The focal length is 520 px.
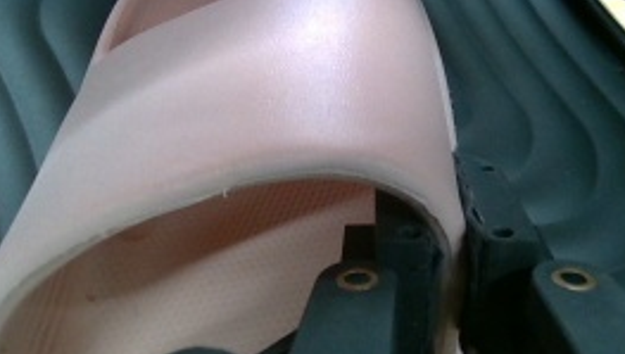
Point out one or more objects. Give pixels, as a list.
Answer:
- pink slipper (255, 86)

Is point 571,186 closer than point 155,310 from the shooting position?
No

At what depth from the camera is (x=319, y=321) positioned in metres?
0.07

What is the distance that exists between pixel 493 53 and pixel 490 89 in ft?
0.06

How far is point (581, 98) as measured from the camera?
0.697ft

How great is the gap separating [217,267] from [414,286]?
0.08 meters

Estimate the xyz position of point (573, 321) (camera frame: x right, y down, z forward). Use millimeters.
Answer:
(33, 18, 61)

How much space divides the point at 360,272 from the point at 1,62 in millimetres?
183

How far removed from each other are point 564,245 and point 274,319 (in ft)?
0.42

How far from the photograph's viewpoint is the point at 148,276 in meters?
0.14

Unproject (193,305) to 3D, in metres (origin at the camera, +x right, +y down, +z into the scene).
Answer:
(-0.029, 0.032, 0.134)

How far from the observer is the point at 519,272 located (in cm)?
7.7

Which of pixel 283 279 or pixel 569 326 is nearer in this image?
pixel 569 326

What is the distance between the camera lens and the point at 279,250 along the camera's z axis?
14.5cm

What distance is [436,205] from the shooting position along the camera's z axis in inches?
3.32

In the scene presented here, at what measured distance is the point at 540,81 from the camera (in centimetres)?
21.8

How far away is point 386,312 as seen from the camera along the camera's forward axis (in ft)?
0.21

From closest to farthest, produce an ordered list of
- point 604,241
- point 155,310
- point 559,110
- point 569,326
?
point 569,326, point 155,310, point 604,241, point 559,110
